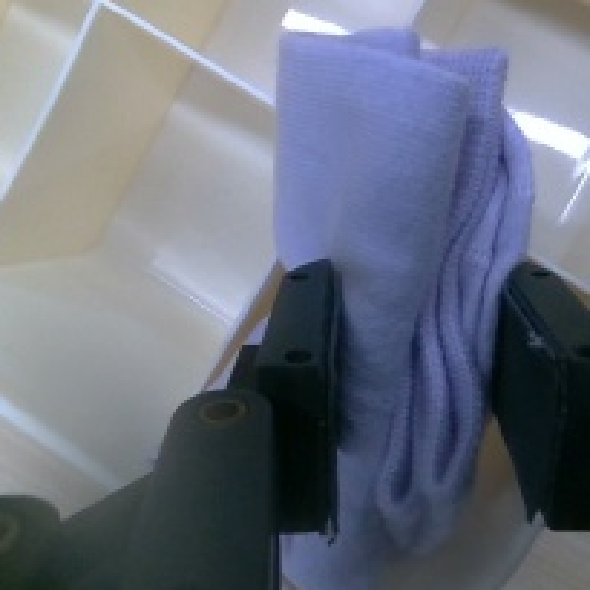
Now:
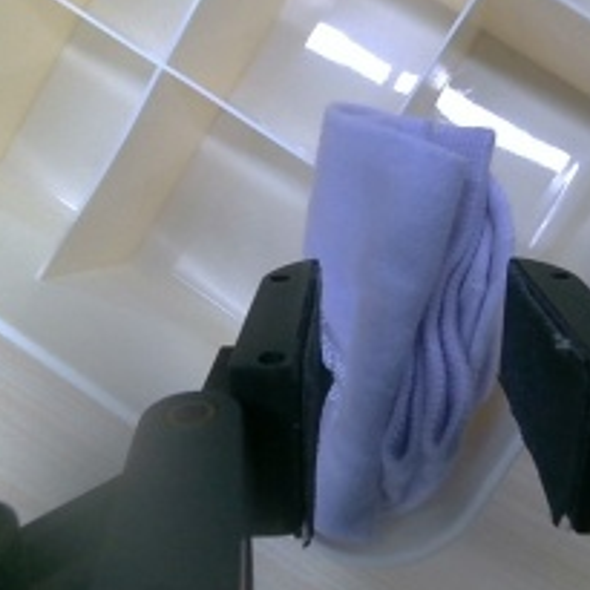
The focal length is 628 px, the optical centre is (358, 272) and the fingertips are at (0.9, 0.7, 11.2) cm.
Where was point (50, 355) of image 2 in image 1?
out of view
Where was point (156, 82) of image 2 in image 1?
[93, 20]
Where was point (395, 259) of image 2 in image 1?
[380, 228]
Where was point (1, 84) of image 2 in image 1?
out of view
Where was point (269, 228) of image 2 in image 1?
[255, 211]
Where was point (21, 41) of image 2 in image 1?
out of view
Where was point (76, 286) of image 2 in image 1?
[17, 282]
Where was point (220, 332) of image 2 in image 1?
[204, 336]
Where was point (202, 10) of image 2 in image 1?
out of view
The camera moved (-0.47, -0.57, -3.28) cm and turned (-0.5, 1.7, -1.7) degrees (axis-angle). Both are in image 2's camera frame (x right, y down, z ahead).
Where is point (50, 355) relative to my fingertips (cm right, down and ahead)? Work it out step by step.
Same point in image 1: out of view, so can't triangulate
Depth by eye: about 13.3 cm
Right of the camera = (x - centre x) * depth / focal length = (50 - 358) * 13.3 / 628 = -6.5 cm
Down from the camera = (y - centre y) * depth / focal length = (355 - 272) * 13.3 / 628 = 1.8 cm
From the fingertips = (right, down, depth) - fingertips = (-6.5, 1.8, 13.3) - (0.9, 0.7, 11.2) = (-7.4, 1.1, 2.1) cm
Between the fingers? no
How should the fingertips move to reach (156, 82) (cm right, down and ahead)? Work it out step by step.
Same point in image 1: (93, 20)
Lens distortion: small
Without the rotation = (93, 20) rotated by (0.5, -1.7, 1.7) degrees = (78, 2)
Parallax in y = 2 - 82 = -80 px
Pixels from centre = 2 - 272 = -270 px
Depth = (focal length * move down - pixels from centre * move ahead) / parallax = (628 * (-0.57) - (-270) * (-3.28)) / (-80) = (-357.96 - 885.6) / (-80) = -1243.56 / (-80) = 15.5 cm
Right of the camera = (x - centre x) * depth / focal length = (156 - 358) * 15.5 / 628 = -5.0 cm
Down from the camera = (y - centre y) * depth / focal length = (82 - 272) * 15.5 / 628 = -4.7 cm
From the fingertips = (right, down, depth) - fingertips = (-5.0, -4.7, 15.5) - (0.9, 0.7, 11.2) = (-5.9, -5.4, 4.3) cm
Between the fingers? no
